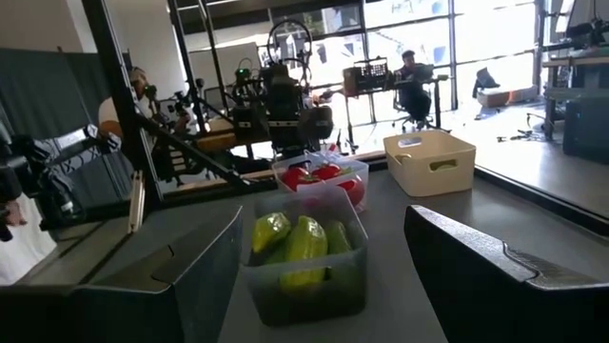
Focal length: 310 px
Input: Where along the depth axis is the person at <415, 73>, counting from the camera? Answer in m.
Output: 3.232
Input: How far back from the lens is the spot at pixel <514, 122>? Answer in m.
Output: 3.551
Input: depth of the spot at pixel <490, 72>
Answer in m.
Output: 3.690
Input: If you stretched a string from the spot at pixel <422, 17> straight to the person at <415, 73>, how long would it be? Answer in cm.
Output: 88.8
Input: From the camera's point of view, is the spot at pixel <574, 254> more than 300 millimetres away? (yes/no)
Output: Yes.
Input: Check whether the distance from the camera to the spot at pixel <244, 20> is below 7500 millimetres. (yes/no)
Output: Yes.
